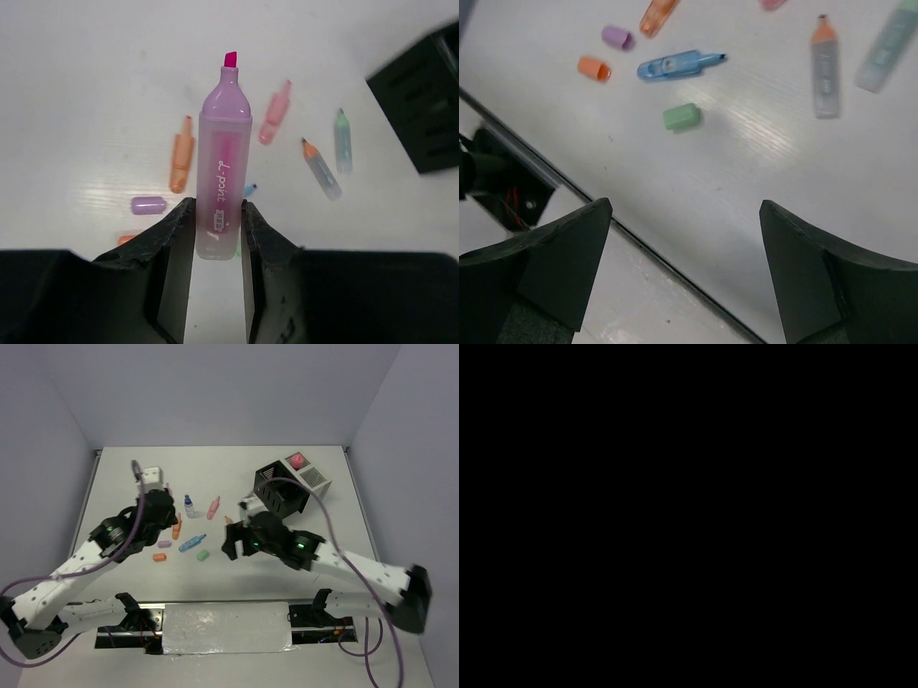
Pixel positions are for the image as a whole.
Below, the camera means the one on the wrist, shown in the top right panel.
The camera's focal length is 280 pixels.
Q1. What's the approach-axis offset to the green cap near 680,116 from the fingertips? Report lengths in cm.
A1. approximately 17.4cm

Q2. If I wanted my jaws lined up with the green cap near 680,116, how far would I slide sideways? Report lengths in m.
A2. left by 0.011m

